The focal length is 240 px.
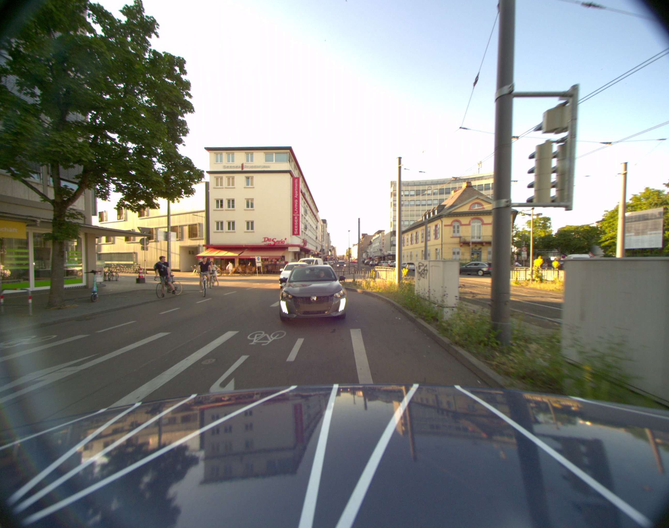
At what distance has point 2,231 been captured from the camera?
8.62m

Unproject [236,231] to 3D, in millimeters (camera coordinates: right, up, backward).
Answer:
(-12474, 4108, -30271)

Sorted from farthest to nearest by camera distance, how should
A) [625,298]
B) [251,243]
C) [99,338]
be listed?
[251,243] → [99,338] → [625,298]

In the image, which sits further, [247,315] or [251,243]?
[251,243]

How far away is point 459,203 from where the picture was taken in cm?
3881

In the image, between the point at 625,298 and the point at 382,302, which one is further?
the point at 382,302

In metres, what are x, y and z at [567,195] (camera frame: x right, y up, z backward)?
(3.97, 1.17, -4.01)

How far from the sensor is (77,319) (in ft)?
23.3

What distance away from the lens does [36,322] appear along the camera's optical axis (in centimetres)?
678

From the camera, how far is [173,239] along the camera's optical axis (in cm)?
1252

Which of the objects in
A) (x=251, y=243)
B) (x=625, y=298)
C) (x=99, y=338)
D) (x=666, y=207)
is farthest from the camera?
(x=666, y=207)

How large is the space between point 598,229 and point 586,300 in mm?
88551

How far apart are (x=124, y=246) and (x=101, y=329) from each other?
42774 millimetres

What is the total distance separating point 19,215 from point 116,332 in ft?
32.3

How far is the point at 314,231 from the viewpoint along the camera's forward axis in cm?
5975

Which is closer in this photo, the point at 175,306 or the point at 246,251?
the point at 175,306

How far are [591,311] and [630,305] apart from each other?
0.98 feet

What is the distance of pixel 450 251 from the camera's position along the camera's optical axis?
37.6 m

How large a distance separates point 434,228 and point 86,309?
43213 mm

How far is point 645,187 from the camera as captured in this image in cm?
5274

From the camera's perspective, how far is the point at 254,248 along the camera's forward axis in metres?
30.0

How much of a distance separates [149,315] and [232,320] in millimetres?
3233

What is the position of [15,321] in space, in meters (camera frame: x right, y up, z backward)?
(-9.22, -1.66, -6.88)
